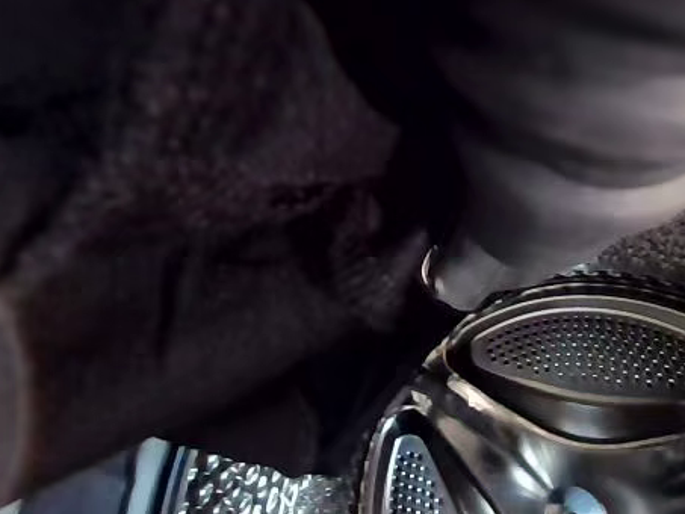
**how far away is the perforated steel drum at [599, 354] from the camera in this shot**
around 51.5 cm

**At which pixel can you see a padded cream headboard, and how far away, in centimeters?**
no padded cream headboard visible

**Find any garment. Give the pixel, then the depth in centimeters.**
[192, 218], 6.2 cm

